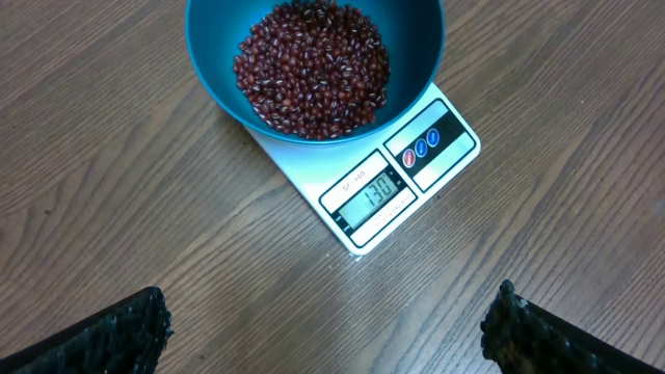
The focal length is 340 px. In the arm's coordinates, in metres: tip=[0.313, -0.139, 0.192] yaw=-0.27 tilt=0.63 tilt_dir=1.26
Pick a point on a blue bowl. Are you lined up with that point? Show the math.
Blue bowl: pixel (220, 20)
Spot straight below the gripper: (325, 267)
Gap right in the picture ≈ -0.080 m
Gap up in the picture ≈ 0.182 m
Picture right, in the arm's axes = (cos(yaw), sin(yaw)) = (cos(-0.27), sin(-0.27)) = (0.964, -0.267)
Picture up, in the arm's axes = (-sin(yaw), cos(yaw)) = (0.267, 0.964)
Move = gap right × picture right + gap up × picture up = -0.080 × (0.964, -0.267) + 0.182 × (0.267, 0.964) = (-0.029, 0.197) m
Goal = tip + move = (0.313, -0.139) + (-0.029, 0.197) = (0.284, 0.058) m
Length of the move = √((-0.029)² + 0.197²) = 0.199 m
Lined up (within 0.02 m)? 0.199 ≥ 0.02, so no
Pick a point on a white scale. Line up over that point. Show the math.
White scale: pixel (366, 180)
Spot straight below the gripper: (325, 267)
Gap right in the picture ≈ 0.034 m
Gap up in the picture ≈ 0.074 m
Picture right, in the arm's axes = (cos(yaw), sin(yaw)) = (cos(-0.27), sin(-0.27)) = (0.964, -0.267)
Picture up, in the arm's axes = (-sin(yaw), cos(yaw)) = (0.267, 0.964)
Move = gap right × picture right + gap up × picture up = 0.034 × (0.964, -0.267) + 0.074 × (0.267, 0.964) = (0.053, 0.062) m
Goal = tip + move = (0.313, -0.139) + (0.053, 0.062) = (0.366, -0.077) m
Length of the move = √(0.053² + 0.062²) = 0.082 m
Lined up before the move (within 0.02 m)? 0.082 ≥ 0.02, so no
